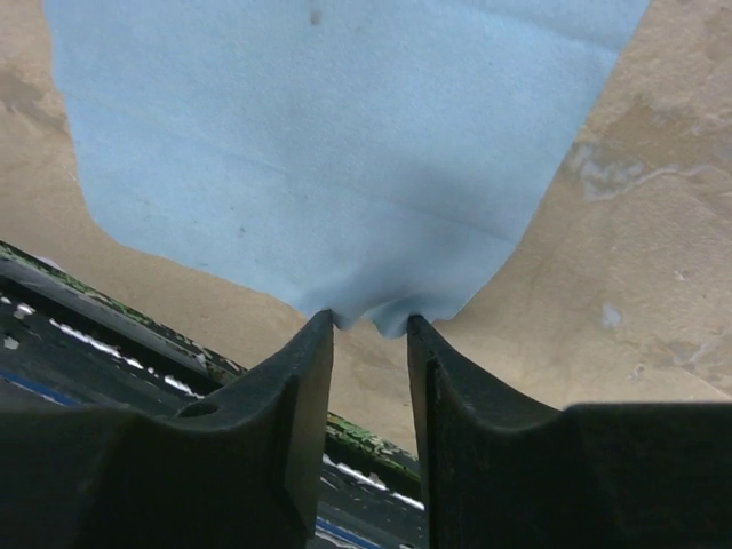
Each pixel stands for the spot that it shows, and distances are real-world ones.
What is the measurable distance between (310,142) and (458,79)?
0.135ft

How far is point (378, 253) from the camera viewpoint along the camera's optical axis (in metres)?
0.13

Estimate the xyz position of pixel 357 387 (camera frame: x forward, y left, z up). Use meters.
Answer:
(0.179, 0.006, -0.042)

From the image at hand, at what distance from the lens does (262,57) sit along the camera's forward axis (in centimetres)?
10.9

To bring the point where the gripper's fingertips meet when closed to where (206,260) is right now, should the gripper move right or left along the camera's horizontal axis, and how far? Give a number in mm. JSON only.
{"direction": "left", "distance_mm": 57}

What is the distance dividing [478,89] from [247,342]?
12.5 cm

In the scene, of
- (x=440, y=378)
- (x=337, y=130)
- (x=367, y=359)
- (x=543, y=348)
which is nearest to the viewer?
(x=440, y=378)

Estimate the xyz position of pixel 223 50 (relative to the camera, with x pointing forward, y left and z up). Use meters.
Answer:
(0.110, 0.037, 0.057)

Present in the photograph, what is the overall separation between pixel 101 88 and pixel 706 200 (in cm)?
16.1

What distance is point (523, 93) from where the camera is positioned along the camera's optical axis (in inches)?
3.98

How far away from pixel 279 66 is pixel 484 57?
0.161 ft

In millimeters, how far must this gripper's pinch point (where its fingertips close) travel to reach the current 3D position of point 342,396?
49

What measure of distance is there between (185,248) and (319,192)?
57mm

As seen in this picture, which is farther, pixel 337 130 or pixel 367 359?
pixel 367 359

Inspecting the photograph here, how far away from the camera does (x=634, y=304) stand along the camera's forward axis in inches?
5.03

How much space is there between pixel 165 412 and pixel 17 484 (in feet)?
0.69

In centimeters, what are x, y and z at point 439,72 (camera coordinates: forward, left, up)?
(10.2, -1.5, 4.8)

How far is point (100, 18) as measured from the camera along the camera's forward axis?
11.2cm

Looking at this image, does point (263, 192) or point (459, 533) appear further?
point (263, 192)

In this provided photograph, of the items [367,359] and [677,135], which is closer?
[677,135]

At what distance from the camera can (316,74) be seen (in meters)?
0.11

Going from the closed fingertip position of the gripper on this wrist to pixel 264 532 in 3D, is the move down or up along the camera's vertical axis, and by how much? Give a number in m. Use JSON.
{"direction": "down", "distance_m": 0.022}

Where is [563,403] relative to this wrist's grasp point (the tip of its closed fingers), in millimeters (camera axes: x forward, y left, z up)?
(9, -68, -28)

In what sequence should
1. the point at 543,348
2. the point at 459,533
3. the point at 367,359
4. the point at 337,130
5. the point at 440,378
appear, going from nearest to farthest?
the point at 459,533 → the point at 440,378 → the point at 337,130 → the point at 543,348 → the point at 367,359

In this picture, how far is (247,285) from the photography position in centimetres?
15.8

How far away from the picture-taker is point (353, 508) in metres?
0.23

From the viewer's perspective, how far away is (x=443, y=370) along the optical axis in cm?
9.7
